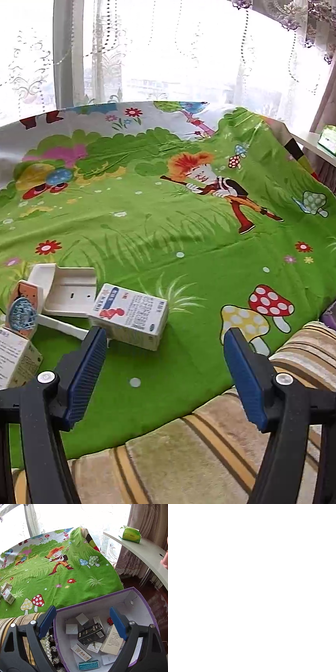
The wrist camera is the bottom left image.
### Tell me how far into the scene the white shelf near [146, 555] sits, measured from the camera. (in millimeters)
268 mm

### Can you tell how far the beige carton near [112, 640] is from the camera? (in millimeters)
182 mm

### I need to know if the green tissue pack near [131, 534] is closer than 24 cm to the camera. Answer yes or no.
No

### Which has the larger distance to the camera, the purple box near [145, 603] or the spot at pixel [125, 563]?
The spot at pixel [125, 563]

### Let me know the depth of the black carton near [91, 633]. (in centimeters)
21.2 cm

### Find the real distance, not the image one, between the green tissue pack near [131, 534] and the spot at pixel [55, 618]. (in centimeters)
55.9 cm

